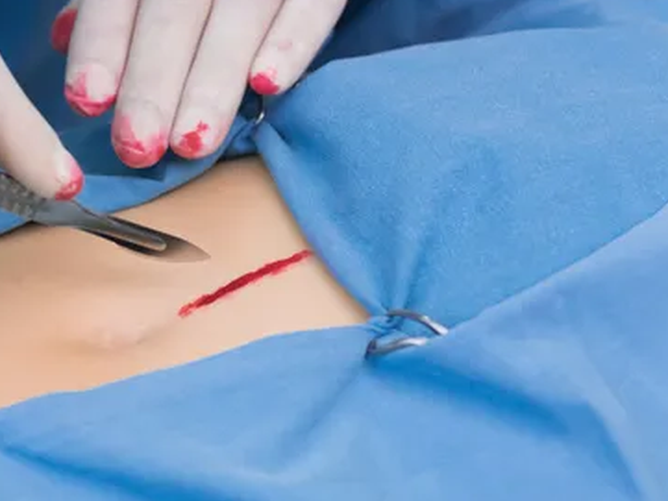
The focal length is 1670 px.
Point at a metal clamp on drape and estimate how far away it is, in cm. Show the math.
Position in the image: (400, 337)
Edges: (365, 348), (435, 320)
Span in pixels = sqrt((435 - 365)^2 + (348 - 320)^2) = 75 px
Actual span: about 2.4 cm
Distance = focal length * actual span / span in pixels = 1670 * 2.4 / 75 = 53.4 cm
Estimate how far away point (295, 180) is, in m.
0.612
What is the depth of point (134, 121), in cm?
61.1
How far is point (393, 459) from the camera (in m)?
0.515
